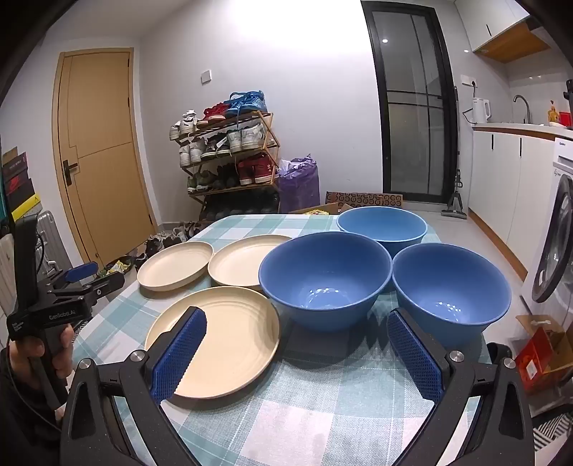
- Depth of the surface at (122, 156) from the viewer?
A. 1.5 metres B. 2.5 metres
- A
- The surface at (122, 156) and the surface at (456, 192): distance?
A. 1.5 metres B. 3.1 metres C. 0.7 metres D. 6.4 metres
- B
- Distance of the surface at (393, 109) from the lens?
A. 2.2 metres B. 1.5 metres C. 3.2 metres D. 4.8 metres
- B
- So how far away from us is the surface at (111, 266) in this picture?
A. 0.3 metres B. 0.1 metres C. 0.5 metres D. 0.9 metres
- D
- Compute the norm of the vector from the surface at (111, 266) to the surface at (363, 259).
A. 2.5 metres B. 0.6 metres C. 1.2 metres
- C
- whats closer to the camera the surface at (440, 136) or the surface at (363, 259)
A. the surface at (363, 259) B. the surface at (440, 136)
- A
- Camera distance of the surface at (456, 192)?
A. 1.6 metres B. 2.5 metres
- A
